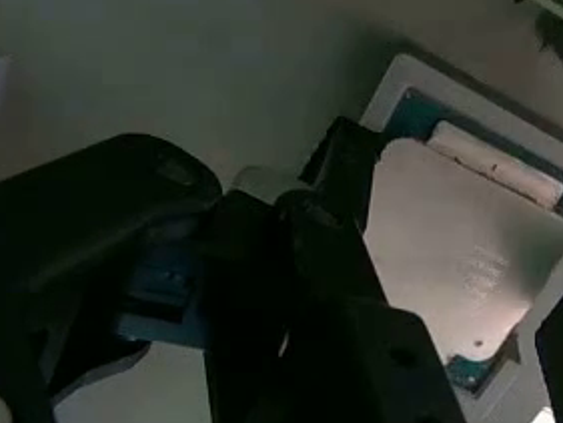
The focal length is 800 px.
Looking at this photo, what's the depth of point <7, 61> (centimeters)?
Close to 17.4 cm.
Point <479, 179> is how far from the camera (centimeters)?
Point <479, 179> sits about 15.0 cm away.
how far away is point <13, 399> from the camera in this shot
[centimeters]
I'd estimate 7.1 cm.
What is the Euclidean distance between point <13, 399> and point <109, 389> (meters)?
0.136 m or so.
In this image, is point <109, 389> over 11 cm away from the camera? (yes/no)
yes
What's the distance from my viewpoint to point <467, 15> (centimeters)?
Point <467, 15> sits about 15.3 cm away.
